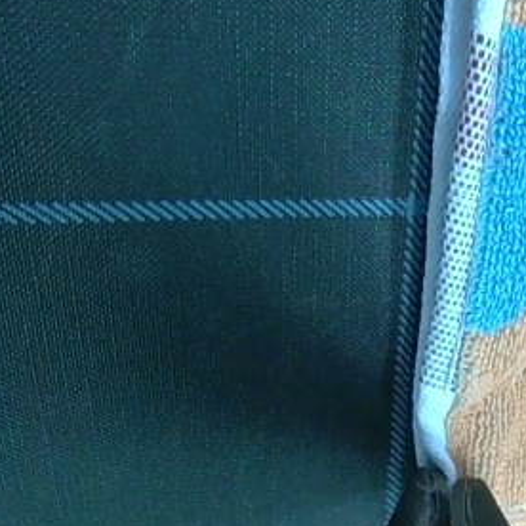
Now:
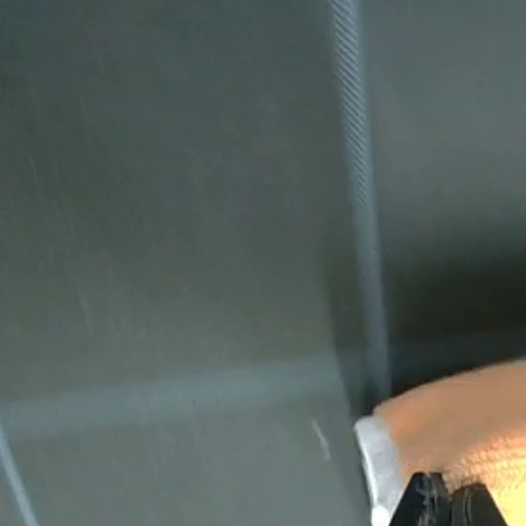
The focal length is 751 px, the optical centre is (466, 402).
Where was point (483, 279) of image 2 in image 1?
out of view
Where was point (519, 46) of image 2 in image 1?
out of view
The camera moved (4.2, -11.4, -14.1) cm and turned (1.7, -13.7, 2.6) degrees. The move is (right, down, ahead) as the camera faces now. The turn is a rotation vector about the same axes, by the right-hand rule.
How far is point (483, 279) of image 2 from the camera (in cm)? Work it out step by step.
In image 1: out of view, so can't triangulate
Depth by eye ≈ 21.5 cm
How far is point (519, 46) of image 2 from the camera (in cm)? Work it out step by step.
In image 1: out of view, so can't triangulate
Depth by eye ≈ 18.9 cm
